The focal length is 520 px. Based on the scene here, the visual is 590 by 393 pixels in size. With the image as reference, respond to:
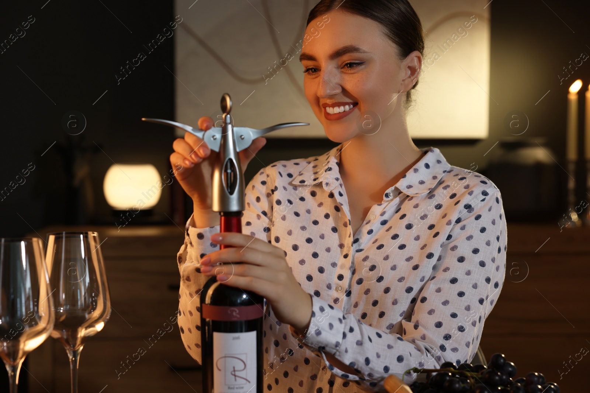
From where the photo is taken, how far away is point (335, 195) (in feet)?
4.34

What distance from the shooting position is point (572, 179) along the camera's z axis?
255cm

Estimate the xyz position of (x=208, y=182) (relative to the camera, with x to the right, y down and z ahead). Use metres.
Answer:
(-0.14, -0.02, 0.83)

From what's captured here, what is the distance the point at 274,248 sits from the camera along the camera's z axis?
0.71m

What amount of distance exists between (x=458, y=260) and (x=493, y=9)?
1.95 meters

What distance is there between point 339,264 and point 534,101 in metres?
1.93

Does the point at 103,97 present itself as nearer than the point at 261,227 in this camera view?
No

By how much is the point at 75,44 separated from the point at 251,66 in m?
0.86

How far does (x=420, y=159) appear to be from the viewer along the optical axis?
1368 millimetres

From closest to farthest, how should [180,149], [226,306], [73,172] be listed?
[226,306], [180,149], [73,172]

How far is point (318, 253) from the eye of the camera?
4.21ft

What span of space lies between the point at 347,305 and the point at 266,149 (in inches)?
58.2

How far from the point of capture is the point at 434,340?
99cm

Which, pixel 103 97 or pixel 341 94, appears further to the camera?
pixel 103 97

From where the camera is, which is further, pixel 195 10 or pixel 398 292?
pixel 195 10

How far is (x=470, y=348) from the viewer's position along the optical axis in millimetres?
1032

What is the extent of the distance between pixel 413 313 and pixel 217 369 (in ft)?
1.95

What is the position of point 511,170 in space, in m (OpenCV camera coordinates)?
(1.04, -0.12, 2.49)

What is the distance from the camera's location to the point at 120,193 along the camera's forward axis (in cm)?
244

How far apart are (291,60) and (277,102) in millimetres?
216

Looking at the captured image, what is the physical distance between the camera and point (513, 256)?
2.19 meters

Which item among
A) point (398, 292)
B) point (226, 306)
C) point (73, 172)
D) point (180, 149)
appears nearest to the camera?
point (226, 306)

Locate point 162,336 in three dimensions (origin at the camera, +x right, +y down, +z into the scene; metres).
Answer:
(-0.55, 0.58, 2.13)
